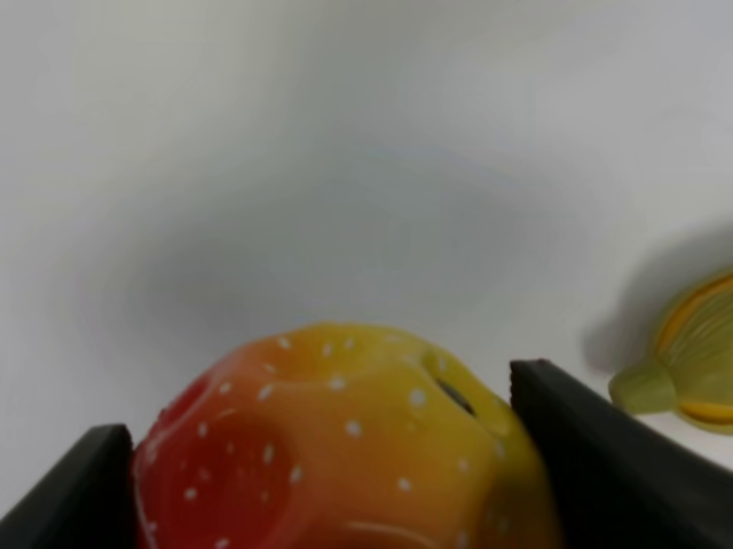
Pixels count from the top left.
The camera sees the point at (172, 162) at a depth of 226 mm.
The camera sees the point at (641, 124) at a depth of 242 mm.
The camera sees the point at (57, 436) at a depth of 203 mm.
